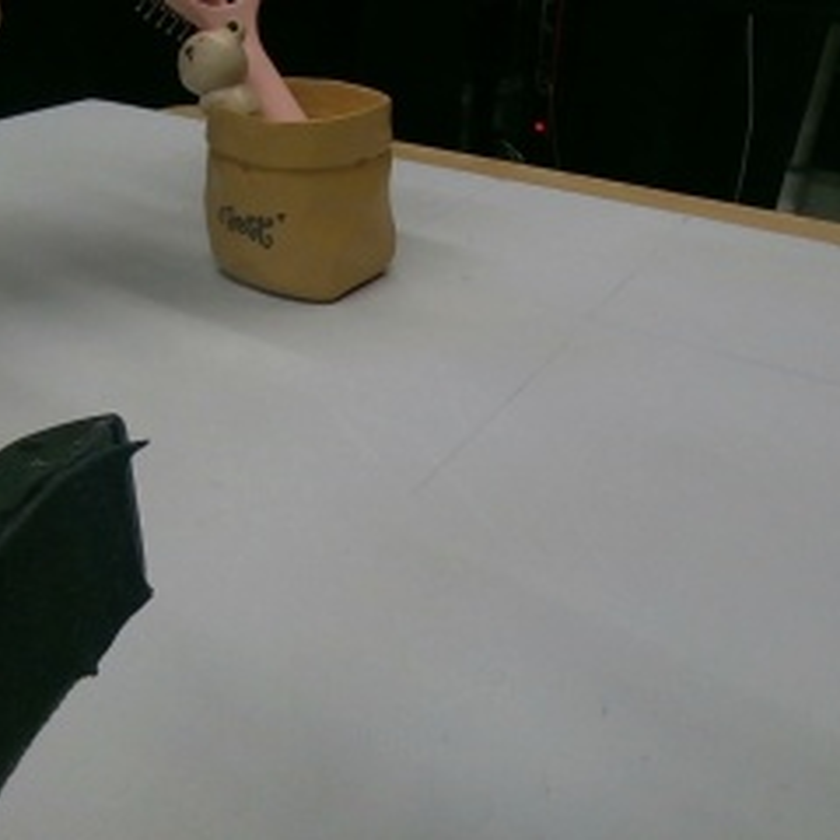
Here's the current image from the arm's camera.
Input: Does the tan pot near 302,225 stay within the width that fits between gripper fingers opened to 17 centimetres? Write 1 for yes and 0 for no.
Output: 1
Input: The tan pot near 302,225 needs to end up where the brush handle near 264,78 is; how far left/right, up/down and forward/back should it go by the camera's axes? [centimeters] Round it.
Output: 2 centimetres to the left, 6 centimetres up, 0 centimetres forward
